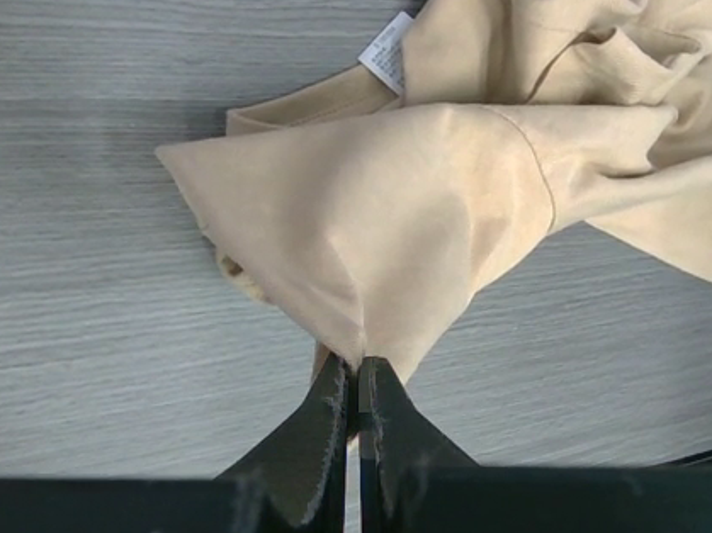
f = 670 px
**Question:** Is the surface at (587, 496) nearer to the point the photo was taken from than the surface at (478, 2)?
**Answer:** Yep

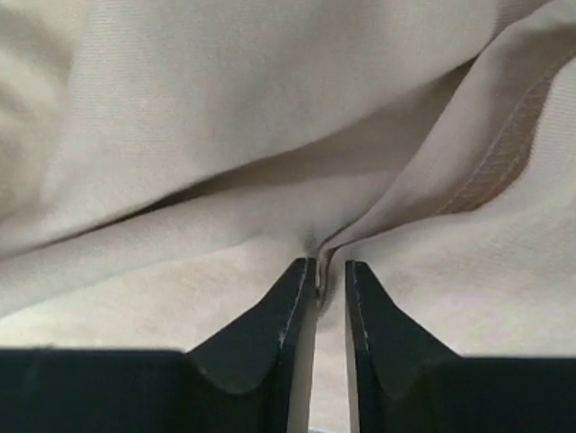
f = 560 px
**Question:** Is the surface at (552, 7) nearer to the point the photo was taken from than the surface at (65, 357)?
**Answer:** Nope

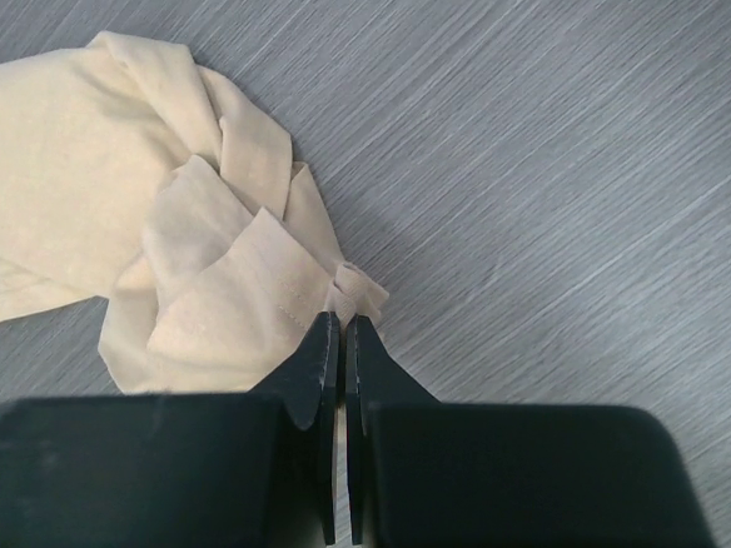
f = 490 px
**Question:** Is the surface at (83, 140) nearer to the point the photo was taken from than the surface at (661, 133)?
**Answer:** Nope

